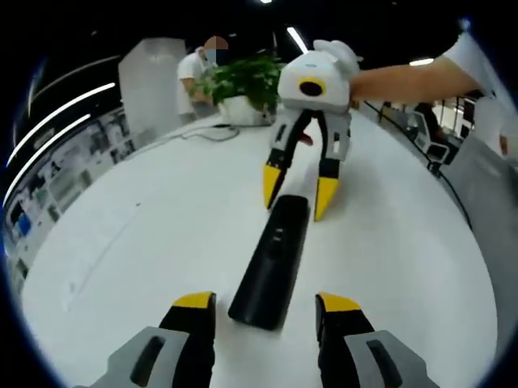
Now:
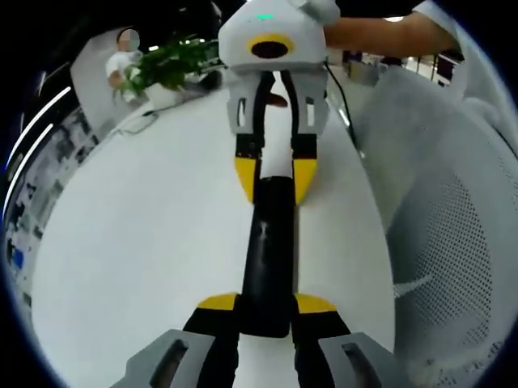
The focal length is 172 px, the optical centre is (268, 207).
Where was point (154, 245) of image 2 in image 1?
[355, 277]
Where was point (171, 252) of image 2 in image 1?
[381, 282]
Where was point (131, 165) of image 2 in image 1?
[236, 173]
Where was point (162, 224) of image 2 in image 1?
[353, 252]
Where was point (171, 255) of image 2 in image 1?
[382, 285]
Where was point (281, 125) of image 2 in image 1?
[399, 173]
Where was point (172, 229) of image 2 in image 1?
[371, 259]
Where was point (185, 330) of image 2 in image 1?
on the gripper
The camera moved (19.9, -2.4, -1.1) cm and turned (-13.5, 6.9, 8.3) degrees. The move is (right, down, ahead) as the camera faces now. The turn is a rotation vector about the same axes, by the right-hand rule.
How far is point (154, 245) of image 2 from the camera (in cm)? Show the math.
Same point in image 1: (355, 277)
Lens distortion: too large to triangulate
Depth ≈ 16.3 cm
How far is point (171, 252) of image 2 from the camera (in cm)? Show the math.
Same point in image 1: (381, 282)
Lens distortion: too large to triangulate
Depth ≈ 15.7 cm
